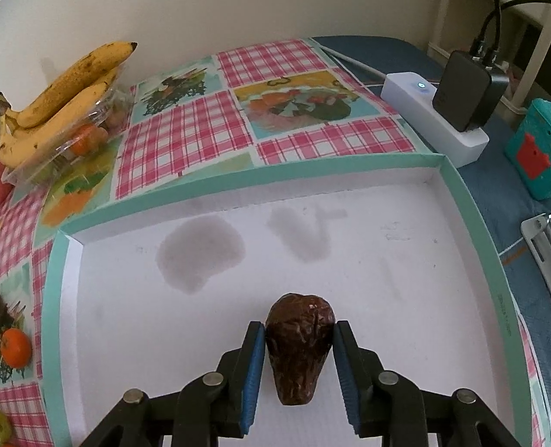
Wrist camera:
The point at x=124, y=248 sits 0.175 m from the camera.
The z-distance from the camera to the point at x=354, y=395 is 0.068 m.
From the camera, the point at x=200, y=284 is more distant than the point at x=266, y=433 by 0.047 m.
